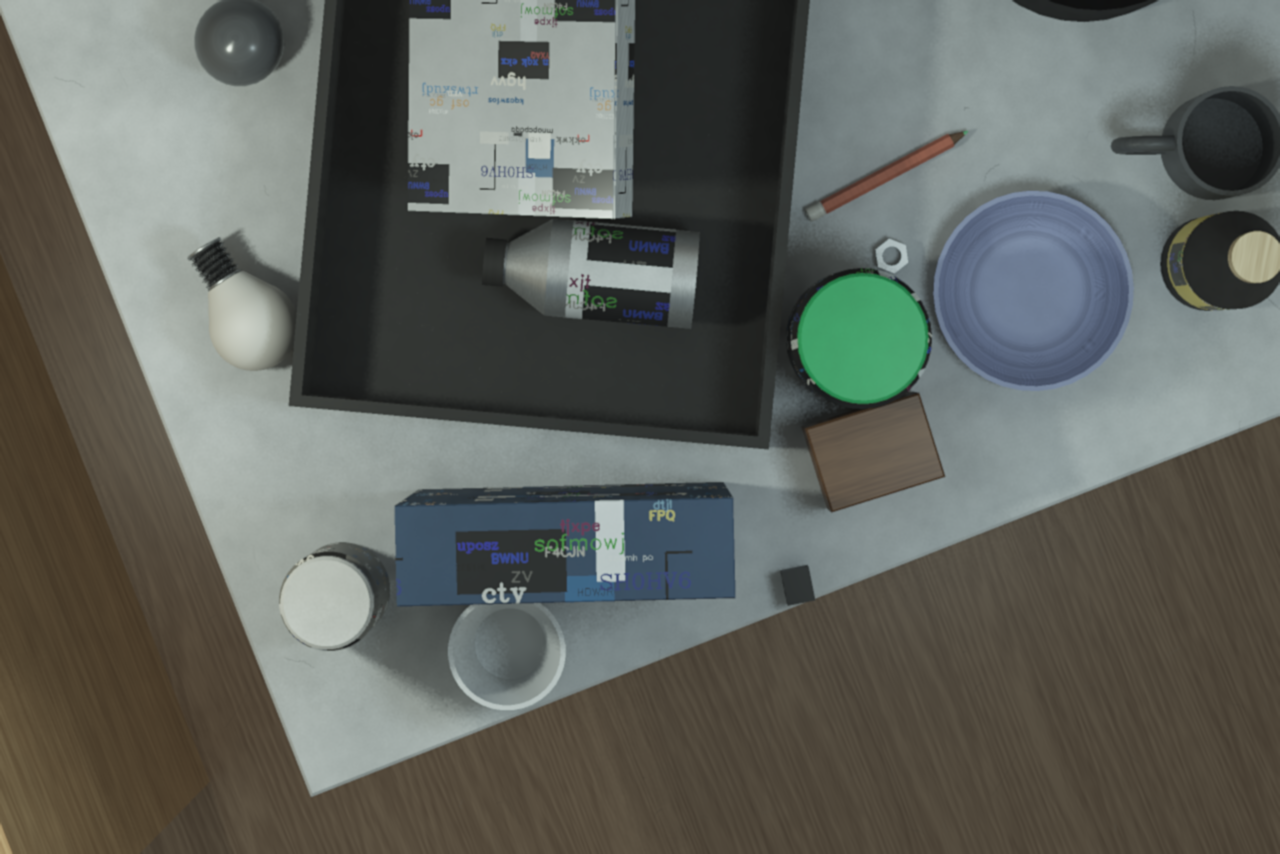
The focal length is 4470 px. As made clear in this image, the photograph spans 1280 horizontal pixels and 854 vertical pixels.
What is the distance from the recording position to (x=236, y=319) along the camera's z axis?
279.5cm

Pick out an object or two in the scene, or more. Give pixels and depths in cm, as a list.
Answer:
- bulb (244,312): 279.5 cm
- box (565,544): 256.3 cm

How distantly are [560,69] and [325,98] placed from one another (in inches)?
6.11

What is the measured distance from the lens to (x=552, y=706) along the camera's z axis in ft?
11.874

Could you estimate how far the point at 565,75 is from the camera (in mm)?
2723

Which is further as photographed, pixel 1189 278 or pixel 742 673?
pixel 742 673

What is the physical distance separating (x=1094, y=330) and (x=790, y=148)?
0.234 metres

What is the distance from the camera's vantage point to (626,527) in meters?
2.563

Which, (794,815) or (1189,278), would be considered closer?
(1189,278)

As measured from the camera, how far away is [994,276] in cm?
284.6

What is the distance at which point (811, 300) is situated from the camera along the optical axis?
8.946 feet

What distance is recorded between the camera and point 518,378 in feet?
9.344

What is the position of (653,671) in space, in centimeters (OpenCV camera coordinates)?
(1.1, 19.8, 361.9)

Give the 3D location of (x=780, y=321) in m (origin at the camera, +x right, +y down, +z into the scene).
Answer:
(0.087, -0.066, 2.776)

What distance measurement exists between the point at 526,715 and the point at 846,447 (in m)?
0.892

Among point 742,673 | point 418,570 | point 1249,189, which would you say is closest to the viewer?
point 418,570

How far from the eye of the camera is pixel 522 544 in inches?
100.90

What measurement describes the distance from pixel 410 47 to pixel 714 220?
23.1cm
